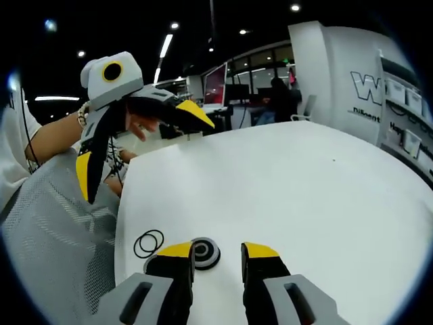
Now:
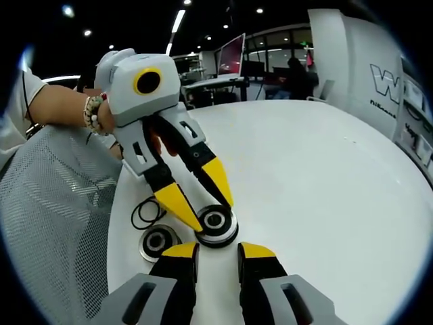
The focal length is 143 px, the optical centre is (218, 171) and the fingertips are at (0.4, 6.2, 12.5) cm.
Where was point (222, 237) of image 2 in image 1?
[208, 261]
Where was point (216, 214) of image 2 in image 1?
[201, 245]
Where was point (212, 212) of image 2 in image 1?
[198, 243]
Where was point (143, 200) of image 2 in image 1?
[142, 234]
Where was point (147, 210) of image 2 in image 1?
[147, 242]
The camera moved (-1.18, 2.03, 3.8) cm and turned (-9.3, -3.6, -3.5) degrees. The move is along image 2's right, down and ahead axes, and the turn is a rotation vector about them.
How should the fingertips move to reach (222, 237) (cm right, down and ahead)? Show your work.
Same point in image 1: (208, 261)
Lens distortion: too large to triangulate
Depth: about 11.6 cm
Right of the camera: about 0.4 cm
Down from the camera: about 5.8 cm
Offset = (right, down, depth) - fingertips = (0.4, 5.8, 11.6) - (0.4, 6.2, 12.5) = (0.0, -0.4, -0.9) cm
Between the fingers? yes
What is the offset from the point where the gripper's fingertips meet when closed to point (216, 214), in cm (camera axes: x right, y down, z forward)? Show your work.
Same point in image 1: (201, 245)
Lens distortion: small
With the camera's turn undone = (201, 245) rotated by (9.3, 3.6, 3.5) degrees = (207, 216)
Parallax in x = 207 - 216 = -9 px, too small to triangulate
Depth: about 13.3 cm
Right of the camera = (x - centre x) * depth / focal length = (216 - 218) * 13.3 / 143 = -0.2 cm
Down from the camera = (y - centre y) * depth / focal length = (214 - 171) * 13.3 / 143 = 4.0 cm
Offset = (right, down, depth) - fingertips = (-0.2, 4.0, 13.3) - (0.4, 6.2, 12.5) = (-0.6, -2.2, 0.8) cm
Between the fingers? no
